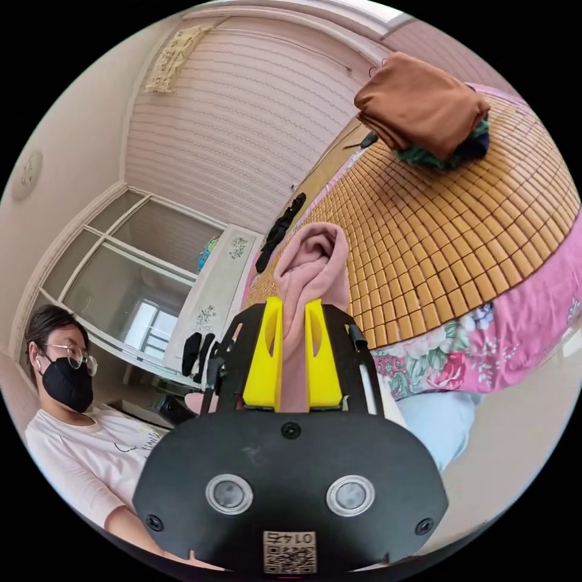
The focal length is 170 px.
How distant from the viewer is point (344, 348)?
7.8 centimetres

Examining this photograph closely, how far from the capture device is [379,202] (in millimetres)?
382

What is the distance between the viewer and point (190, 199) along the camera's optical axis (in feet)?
4.878

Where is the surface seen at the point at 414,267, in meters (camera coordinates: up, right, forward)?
(0.053, 0.213, 0.250)

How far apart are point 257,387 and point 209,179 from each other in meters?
1.973

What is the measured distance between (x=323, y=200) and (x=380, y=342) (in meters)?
0.732

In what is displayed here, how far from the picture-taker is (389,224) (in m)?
0.331

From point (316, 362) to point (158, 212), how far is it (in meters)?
2.306

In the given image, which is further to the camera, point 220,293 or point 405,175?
point 220,293

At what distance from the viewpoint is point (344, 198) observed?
1.867 feet

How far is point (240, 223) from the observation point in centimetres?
181.0

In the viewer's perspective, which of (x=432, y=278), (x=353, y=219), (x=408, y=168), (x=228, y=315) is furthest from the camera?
(x=228, y=315)

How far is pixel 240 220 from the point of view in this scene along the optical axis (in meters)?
1.780

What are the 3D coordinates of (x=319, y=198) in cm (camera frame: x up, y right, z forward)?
(52.6, 14.2, 81.1)

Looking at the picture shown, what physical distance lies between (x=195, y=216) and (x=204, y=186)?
354mm

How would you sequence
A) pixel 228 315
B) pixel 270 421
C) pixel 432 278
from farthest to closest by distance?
pixel 228 315, pixel 432 278, pixel 270 421

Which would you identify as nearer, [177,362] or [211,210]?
[177,362]

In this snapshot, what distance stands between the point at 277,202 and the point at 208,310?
128.4 cm

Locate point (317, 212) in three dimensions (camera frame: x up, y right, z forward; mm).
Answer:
(412, 120, 761)

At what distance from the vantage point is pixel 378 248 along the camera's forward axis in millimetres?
343

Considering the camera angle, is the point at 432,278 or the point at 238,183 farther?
the point at 238,183

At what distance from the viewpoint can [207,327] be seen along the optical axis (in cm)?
135.0

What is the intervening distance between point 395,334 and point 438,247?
0.540 ft
